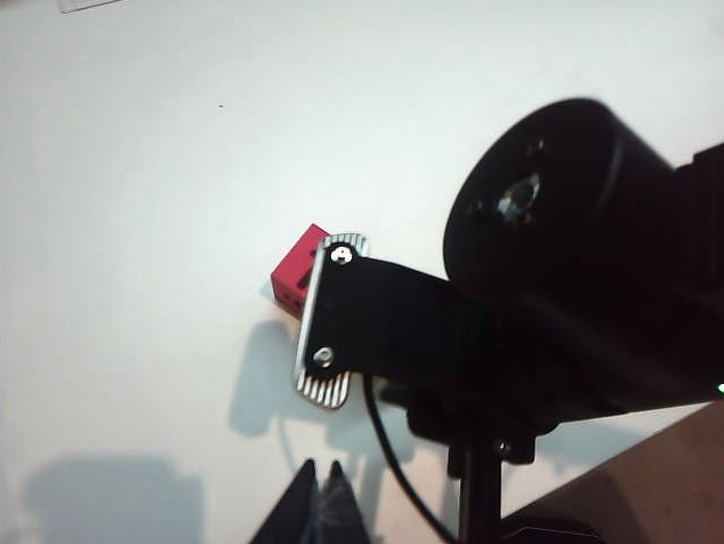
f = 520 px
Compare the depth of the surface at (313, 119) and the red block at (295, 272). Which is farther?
surface at (313, 119)
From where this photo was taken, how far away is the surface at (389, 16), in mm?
527
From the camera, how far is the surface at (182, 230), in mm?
424
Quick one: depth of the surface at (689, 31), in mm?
554
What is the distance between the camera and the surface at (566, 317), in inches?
5.5
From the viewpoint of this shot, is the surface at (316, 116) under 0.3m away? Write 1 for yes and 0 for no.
0
